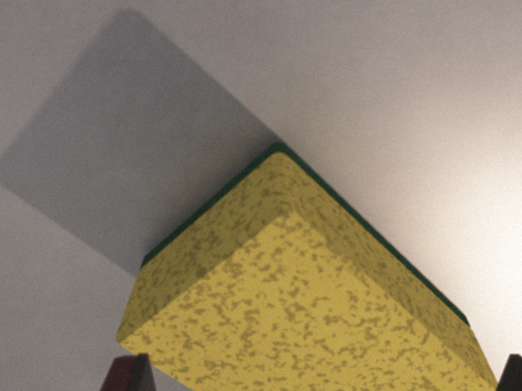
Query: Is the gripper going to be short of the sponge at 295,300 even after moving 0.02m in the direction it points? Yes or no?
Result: Yes
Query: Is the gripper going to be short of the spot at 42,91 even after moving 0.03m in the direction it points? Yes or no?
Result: Yes
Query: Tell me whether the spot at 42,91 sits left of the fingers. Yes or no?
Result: Yes
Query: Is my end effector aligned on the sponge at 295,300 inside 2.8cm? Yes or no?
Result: Yes
